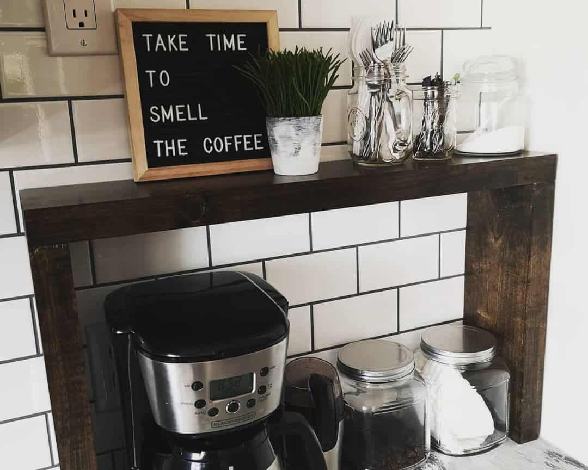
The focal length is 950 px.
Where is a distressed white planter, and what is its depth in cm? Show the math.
Pixel: (295, 144)
Endpoints: (293, 117), (296, 174)
Apparent size = √((296 − 293)² + (174 − 117)²) = 57 px
True size ≈ 7.3 cm
Depth = focal length × true size / apparent size = 950 × 7.3 / 57 = 121.7 cm
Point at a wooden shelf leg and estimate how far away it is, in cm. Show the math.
Pixel: (512, 288)
Endpoints: (504, 190), (524, 441)
Apparent size = √((524 − 504)² + (441 − 190)²) = 252 px
True size ≈ 37.9 cm
Depth = focal length × true size / apparent size = 950 × 37.9 / 252 = 142.9 cm
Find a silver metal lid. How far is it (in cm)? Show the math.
Pixel: (375, 360)
Endpoints: (337, 360), (414, 362)
Apparent size = √((414 − 337)² + (362 − 360)²) = 77 px
True size ≈ 10.9 cm
Depth = focal length × true size / apparent size = 950 × 10.9 / 77 = 134.5 cm
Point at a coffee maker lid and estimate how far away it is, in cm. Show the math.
Pixel: (199, 315)
Endpoints: (105, 316), (286, 316)
Apparent size = 286 − 105 = 181 px
True size ≈ 21.1 cm
Depth = focal length × true size / apparent size = 950 × 21.1 / 181 = 110.7 cm
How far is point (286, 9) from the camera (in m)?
1.276
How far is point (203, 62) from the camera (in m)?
1.226
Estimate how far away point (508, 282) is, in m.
1.428
